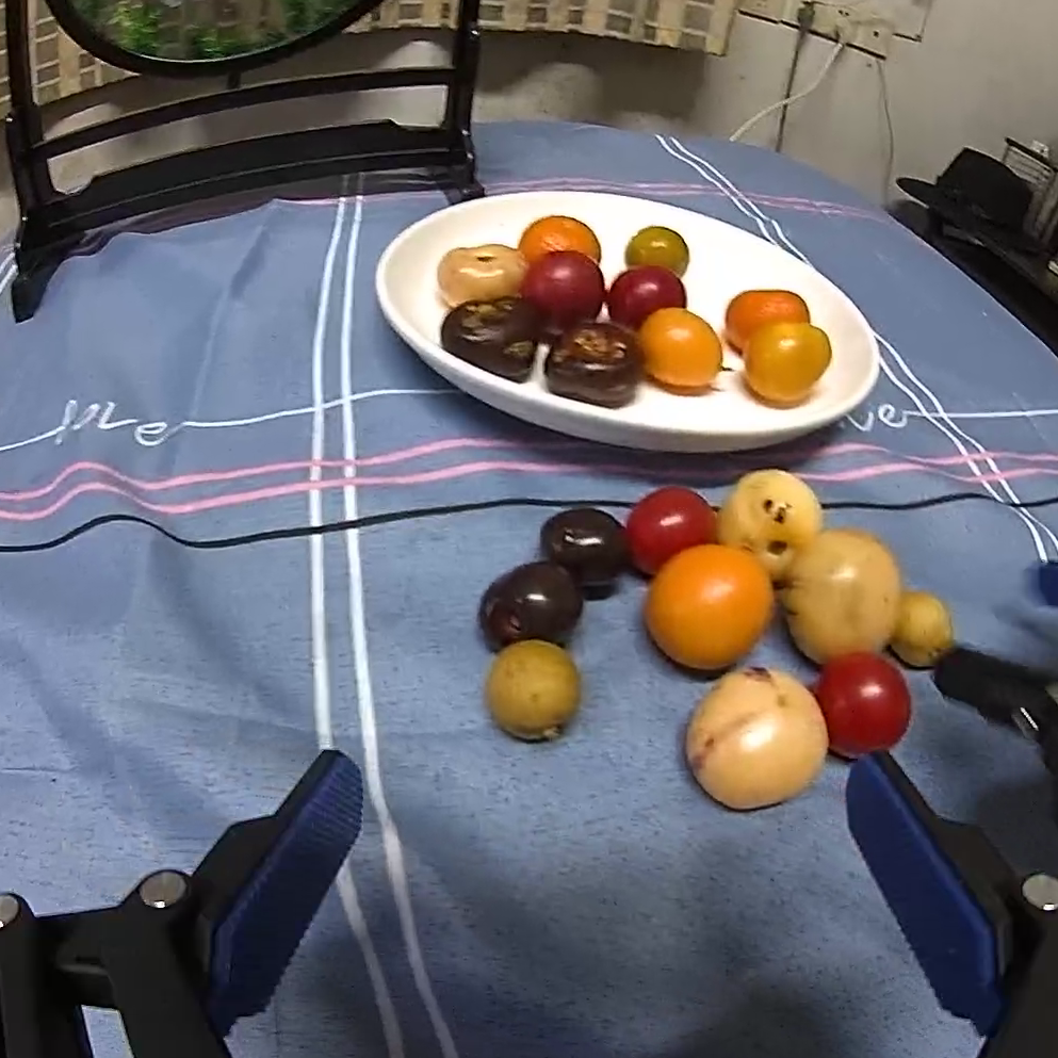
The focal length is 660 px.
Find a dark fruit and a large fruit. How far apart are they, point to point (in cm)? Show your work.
Dark fruit: pixel (534, 602), depth ≈ 18.6 cm
Large fruit: pixel (711, 597), depth ≈ 18.7 cm
Offset across the image ≈ 5.1 cm
Depth offset = 18.7 - 18.6 = 0.1 cm
Distance = sqrt(offset across the image^2 + depth offset^2) = sqrt(5.1^2 + 0.1^2) = 5.1 cm
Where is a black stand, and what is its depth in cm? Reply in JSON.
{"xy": [386, 149], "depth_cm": 39.4}
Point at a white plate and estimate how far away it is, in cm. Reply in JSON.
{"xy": [729, 260], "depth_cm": 37.2}
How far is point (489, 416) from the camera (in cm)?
26.4
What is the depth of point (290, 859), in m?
0.083
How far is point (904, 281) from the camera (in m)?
0.427
